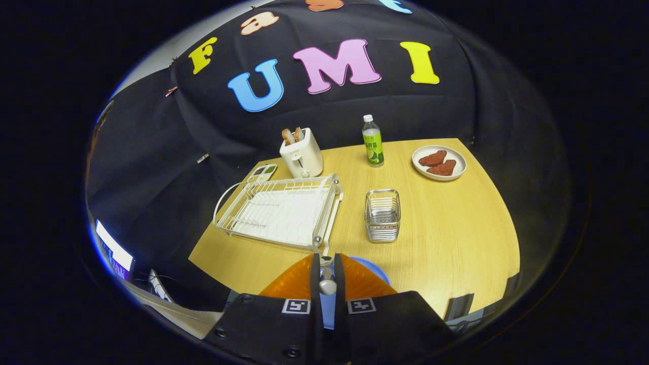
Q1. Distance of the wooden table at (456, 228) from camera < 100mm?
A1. No

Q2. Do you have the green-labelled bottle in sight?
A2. Yes

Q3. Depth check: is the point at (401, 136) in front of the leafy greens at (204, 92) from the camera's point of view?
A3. I can't tell, because I don't see any leafy greens.

